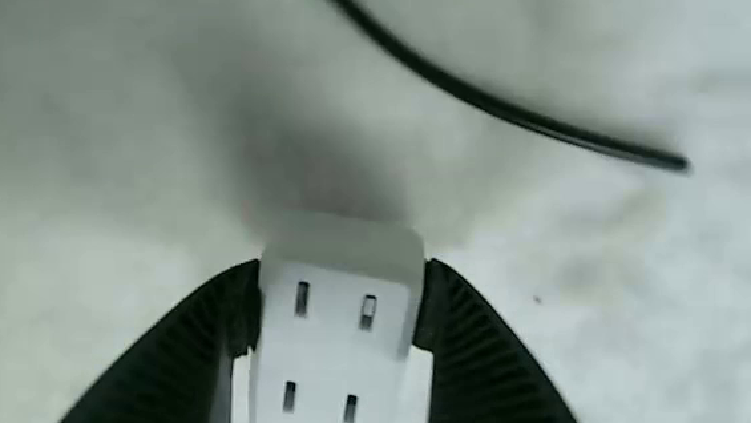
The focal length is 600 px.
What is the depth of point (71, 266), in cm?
14.3
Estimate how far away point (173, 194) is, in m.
0.14
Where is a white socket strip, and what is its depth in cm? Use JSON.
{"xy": [332, 366], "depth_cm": 12.6}
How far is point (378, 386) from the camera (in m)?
0.13
